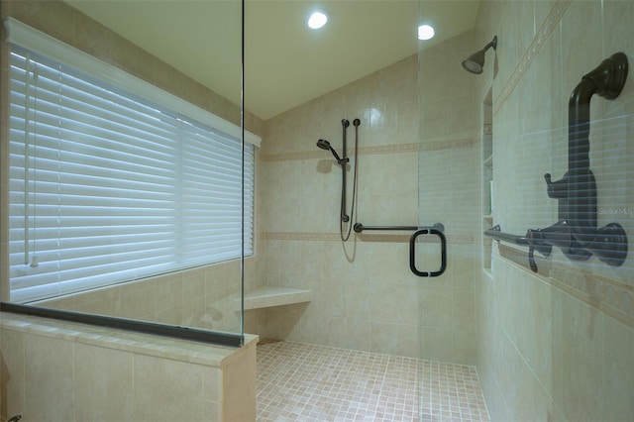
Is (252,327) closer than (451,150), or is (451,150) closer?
(451,150)

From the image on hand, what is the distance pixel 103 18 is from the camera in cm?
134

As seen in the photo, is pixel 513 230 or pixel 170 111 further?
pixel 170 111

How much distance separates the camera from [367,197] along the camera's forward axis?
2.47 metres

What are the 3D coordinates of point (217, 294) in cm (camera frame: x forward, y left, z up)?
(120, 43, -36)

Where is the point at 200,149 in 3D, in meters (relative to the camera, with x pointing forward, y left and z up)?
(1.77, 0.74, 0.40)

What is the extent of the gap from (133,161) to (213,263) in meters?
0.69

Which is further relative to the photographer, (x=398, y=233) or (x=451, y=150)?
(x=398, y=233)

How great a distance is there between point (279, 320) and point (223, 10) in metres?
2.44

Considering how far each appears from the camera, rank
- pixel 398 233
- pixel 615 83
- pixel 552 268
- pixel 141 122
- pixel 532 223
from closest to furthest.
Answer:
pixel 615 83, pixel 552 268, pixel 532 223, pixel 141 122, pixel 398 233

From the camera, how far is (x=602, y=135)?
51 cm

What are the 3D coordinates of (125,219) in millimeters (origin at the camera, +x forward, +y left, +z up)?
(1448, 1002, -44)

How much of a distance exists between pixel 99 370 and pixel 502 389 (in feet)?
5.25

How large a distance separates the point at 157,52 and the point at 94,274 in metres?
1.22

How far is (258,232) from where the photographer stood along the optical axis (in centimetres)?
268

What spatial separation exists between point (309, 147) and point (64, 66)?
1753 mm

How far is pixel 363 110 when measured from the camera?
2.49 meters

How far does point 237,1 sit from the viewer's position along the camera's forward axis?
3.76 ft

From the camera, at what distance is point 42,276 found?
3.91 feet

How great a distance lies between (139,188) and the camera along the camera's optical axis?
148 cm

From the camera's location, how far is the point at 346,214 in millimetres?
2502

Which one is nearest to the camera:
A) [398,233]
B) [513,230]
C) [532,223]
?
[532,223]

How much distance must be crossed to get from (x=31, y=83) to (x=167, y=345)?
1259 millimetres
